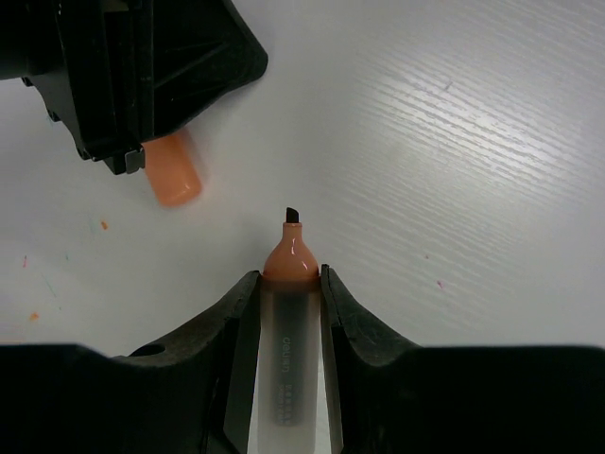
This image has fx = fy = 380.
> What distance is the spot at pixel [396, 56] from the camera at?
18.5 centimeters
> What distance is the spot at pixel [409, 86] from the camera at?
18.6 centimeters
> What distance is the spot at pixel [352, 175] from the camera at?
19.3 centimeters
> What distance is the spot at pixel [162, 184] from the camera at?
18.9 centimeters
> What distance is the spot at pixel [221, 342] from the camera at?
8.0 centimeters
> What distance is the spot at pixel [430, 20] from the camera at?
18.2 centimeters
